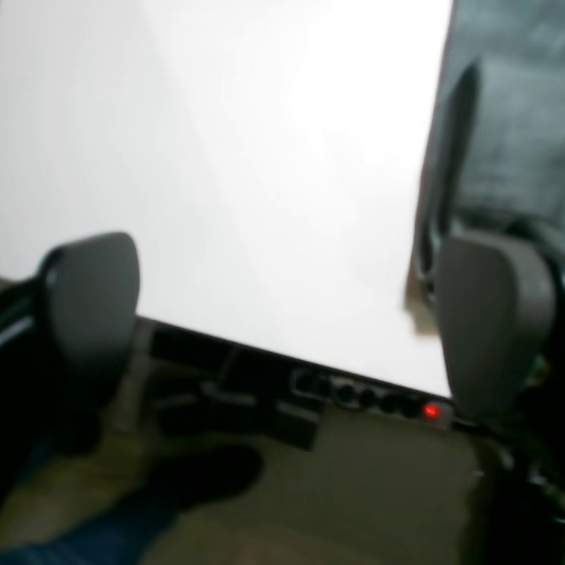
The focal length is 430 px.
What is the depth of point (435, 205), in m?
0.167
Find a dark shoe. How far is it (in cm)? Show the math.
Location: (205, 477)
Opposite edges: (200, 452), (212, 500)
Size in the image = √((212 − 200)² + (500 − 452)²) = 49 px
Real size ≈ 11.0 cm
Depth = focal length × real size / size in the image = 430 × 11.0 / 49 = 96.5 cm
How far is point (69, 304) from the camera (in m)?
0.073
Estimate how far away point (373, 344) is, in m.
0.172
